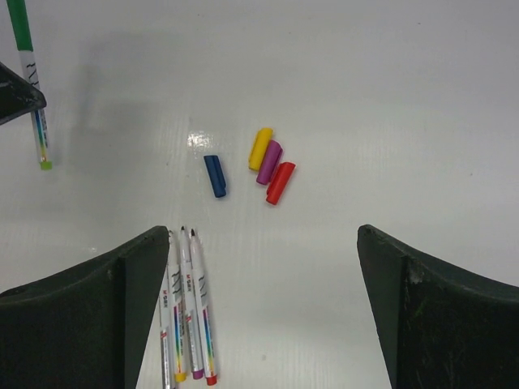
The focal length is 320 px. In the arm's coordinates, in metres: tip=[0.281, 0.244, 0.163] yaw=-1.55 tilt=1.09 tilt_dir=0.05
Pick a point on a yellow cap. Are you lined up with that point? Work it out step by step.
Yellow cap: at (263, 135)
Spot straight below the gripper: (270, 247)
Gap right in the image ~ -0.006 m
Gap up in the image ~ 0.103 m
Image right, in the arm's axes = (cos(yaw), sin(yaw)) = (cos(-1.55), sin(-1.55)) = (0.021, -1.000)
Image up, in the arm's axes = (-sin(yaw), cos(yaw)) = (1.000, 0.021)
Move = gap right * image right + gap up * image up = -0.006 * (0.021, -1.000) + 0.103 * (1.000, 0.021) = (0.103, 0.008) m
Target = tip + move = (0.281, 0.244) + (0.103, 0.008) = (0.384, 0.252) m
Distance to move = sqrt(0.103**2 + 0.008**2) = 0.103 m
Lined up (within 0.02 m)? 0.103 >= 0.02, so no
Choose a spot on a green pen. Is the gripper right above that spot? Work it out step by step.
Green pen: at (24, 49)
Spot straight below the gripper: (270, 247)
Gap right in the image ~ -0.195 m
Gap up in the image ~ 0.154 m
Image right, in the arm's axes = (cos(yaw), sin(yaw)) = (cos(-1.55), sin(-1.55)) = (0.021, -1.000)
Image up, in the arm's axes = (-sin(yaw), cos(yaw)) = (1.000, 0.021)
Move = gap right * image right + gap up * image up = -0.195 * (0.021, -1.000) + 0.154 * (1.000, 0.021) = (0.150, 0.198) m
Target = tip + move = (0.281, 0.244) + (0.150, 0.198) = (0.431, 0.442) m
Distance to move = sqrt(0.150**2 + 0.198**2) = 0.248 m
Lined up (within 0.02 m)? 0.248 >= 0.02, so no
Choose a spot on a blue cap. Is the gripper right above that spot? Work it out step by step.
Blue cap: at (212, 161)
Spot straight below the gripper: (270, 247)
Gap right in the image ~ -0.053 m
Gap up in the image ~ 0.078 m
Image right, in the arm's axes = (cos(yaw), sin(yaw)) = (cos(-1.55), sin(-1.55)) = (0.021, -1.000)
Image up, in the arm's axes = (-sin(yaw), cos(yaw)) = (1.000, 0.021)
Move = gap right * image right + gap up * image up = -0.053 * (0.021, -1.000) + 0.078 * (1.000, 0.021) = (0.077, 0.055) m
Target = tip + move = (0.281, 0.244) + (0.077, 0.055) = (0.358, 0.299) m
Distance to move = sqrt(0.077**2 + 0.055**2) = 0.095 m
Lined up (within 0.02 m)? 0.095 >= 0.02, so no
